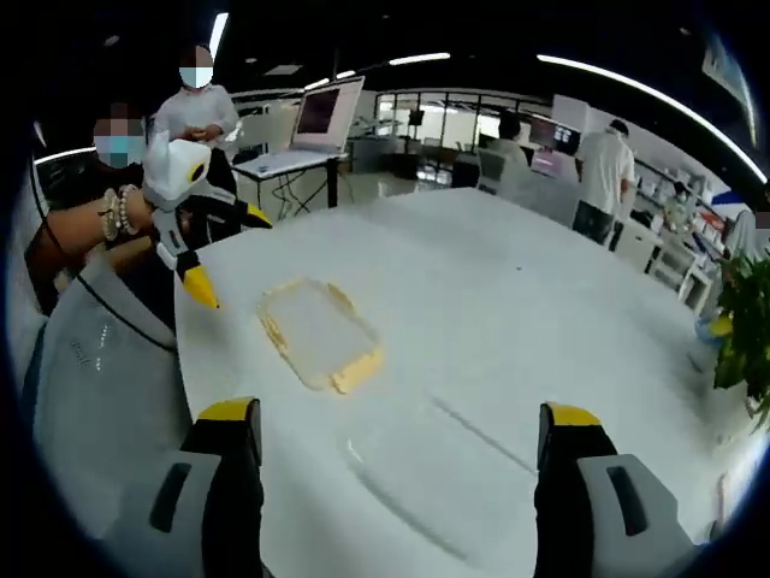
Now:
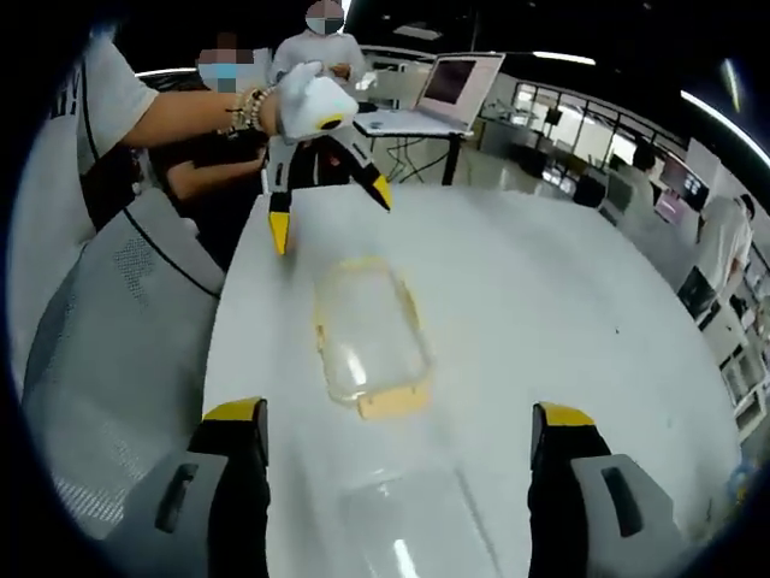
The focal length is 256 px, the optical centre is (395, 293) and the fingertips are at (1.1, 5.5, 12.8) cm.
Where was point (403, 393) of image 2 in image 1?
[365, 360]
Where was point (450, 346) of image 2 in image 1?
[386, 318]
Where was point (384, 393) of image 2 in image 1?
[350, 365]
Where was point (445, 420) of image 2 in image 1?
[408, 371]
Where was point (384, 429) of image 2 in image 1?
[360, 394]
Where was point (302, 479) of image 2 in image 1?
[305, 457]
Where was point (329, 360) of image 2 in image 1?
[294, 361]
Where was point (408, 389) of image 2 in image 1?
[368, 356]
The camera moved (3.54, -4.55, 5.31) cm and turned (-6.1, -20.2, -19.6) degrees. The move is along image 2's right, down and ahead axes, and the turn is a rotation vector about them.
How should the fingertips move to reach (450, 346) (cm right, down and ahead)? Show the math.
In image 1: (386, 318)
Lens distortion: small
Corrected for the turn = (386, 318) rotated by (6.1, 20.2, 19.6) degrees = (473, 303)
Shift in y = 303 − 346 = -43 px
Pixels from centre = 303 − 293 = 10 px
Depth = (focal length × move down − pixels from centre × move ahead) / shift = (256 × (-4.55) − 10 × 5.31) / (-43) = (-1164.8 − 53.1) / (-43) = -1217.9 / (-43) = 28.3 cm
Right of the camera ≈ 6.3 cm
Down from the camera ≈ 6.0 cm
From the fingertips = (right, down, depth) − fingertips = (6.3, 6.0, 28.3) − (1.1, 5.5, 12.8) = (5.2, 0.5, 15.5) cm
Between the fingers? no
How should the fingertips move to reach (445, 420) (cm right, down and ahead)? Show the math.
In image 1: (408, 371)
Lens distortion: too large to triangulate
Estimated depth ≈ 21.1 cm
Right of the camera ≈ 4.6 cm
Down from the camera ≈ 11.7 cm
From the fingertips = (right, down, depth) − fingertips = (4.6, 11.7, 21.1) − (1.1, 5.5, 12.8) = (3.5, 6.2, 8.3) cm
Between the fingers? no
